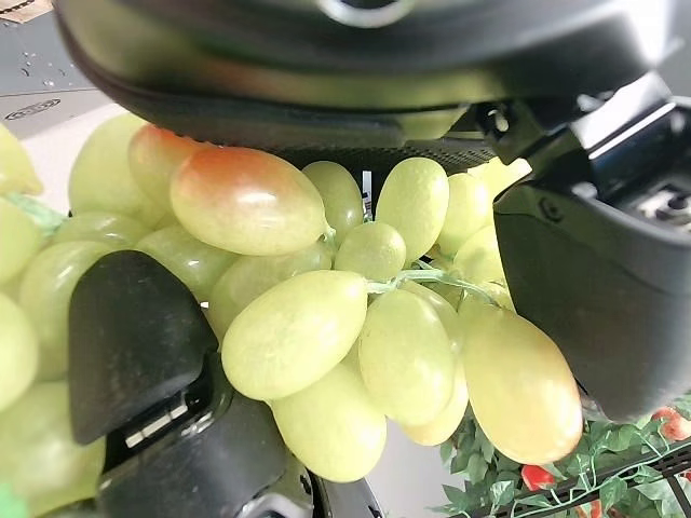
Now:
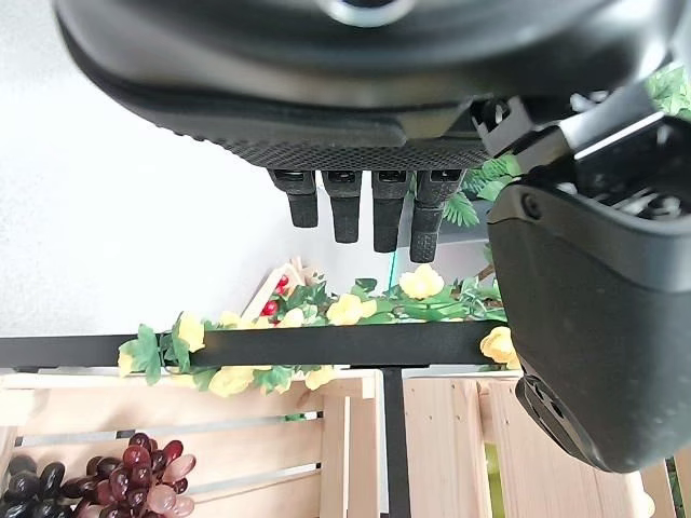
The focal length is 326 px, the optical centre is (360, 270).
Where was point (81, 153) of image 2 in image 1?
out of view
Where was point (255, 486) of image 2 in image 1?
out of view
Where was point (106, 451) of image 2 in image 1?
out of view
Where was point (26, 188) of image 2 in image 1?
out of view
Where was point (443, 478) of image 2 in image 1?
out of view
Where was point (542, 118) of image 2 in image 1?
on the gripper
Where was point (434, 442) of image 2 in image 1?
out of view
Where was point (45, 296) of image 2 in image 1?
out of view
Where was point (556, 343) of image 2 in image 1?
on the gripper
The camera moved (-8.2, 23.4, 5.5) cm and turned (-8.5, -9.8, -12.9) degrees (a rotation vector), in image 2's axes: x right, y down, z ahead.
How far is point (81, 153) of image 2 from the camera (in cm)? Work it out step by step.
Match in image 1: out of view, so can't triangulate
Estimated depth ≈ 70.7 cm
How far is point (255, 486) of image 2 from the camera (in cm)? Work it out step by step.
Match in image 1: out of view, so can't triangulate
Estimated depth ≈ 43.7 cm
